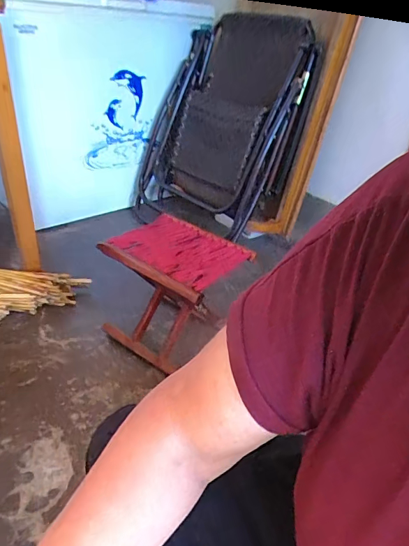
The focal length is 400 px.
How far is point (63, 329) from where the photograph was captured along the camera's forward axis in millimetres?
1204

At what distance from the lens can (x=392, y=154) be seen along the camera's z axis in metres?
1.509

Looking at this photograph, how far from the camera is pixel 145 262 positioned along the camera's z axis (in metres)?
0.906

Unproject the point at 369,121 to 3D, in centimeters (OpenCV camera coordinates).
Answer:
(60.4, -55.6, 145.8)

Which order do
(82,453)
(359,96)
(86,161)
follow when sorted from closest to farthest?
(82,453) → (359,96) → (86,161)

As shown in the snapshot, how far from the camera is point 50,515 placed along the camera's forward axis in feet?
2.469

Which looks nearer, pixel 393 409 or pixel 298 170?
pixel 393 409

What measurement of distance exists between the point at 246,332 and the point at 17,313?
1.074 meters

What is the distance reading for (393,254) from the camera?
8.00 inches

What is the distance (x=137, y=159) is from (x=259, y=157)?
67.0 centimetres

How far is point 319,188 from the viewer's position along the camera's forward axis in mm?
1544

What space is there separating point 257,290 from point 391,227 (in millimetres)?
101

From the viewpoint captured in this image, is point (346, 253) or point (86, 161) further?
point (86, 161)

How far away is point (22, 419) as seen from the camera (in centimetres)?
92.5

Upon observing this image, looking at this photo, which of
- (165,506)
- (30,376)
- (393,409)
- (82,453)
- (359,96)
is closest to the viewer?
(393,409)

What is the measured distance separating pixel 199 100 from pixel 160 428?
1.698 metres

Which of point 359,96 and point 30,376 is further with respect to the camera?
point 359,96

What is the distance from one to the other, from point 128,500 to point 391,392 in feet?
0.697

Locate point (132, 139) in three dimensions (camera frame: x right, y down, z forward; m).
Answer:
(-0.317, -0.592, 1.768)

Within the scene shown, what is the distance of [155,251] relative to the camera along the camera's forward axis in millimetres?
962

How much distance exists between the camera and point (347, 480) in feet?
0.786

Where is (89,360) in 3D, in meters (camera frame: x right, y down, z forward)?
(-0.305, 0.233, 1.063)

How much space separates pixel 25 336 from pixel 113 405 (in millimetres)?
364
